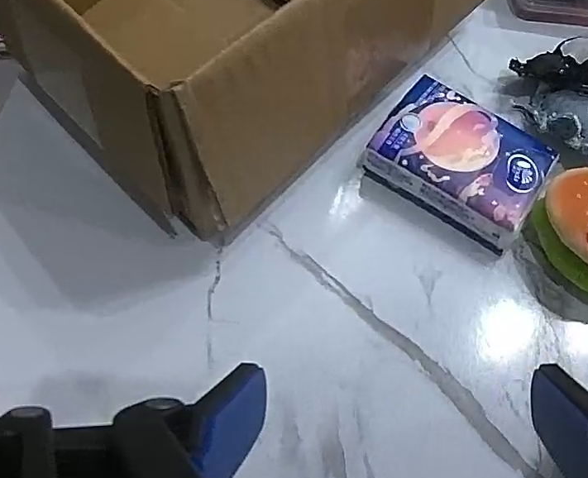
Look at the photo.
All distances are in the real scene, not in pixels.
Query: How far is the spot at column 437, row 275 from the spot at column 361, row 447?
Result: ~7.7 cm
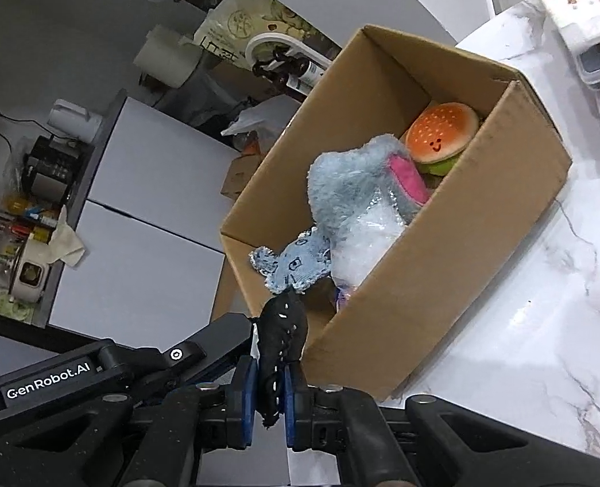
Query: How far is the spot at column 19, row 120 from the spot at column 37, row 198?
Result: ~45.8 cm
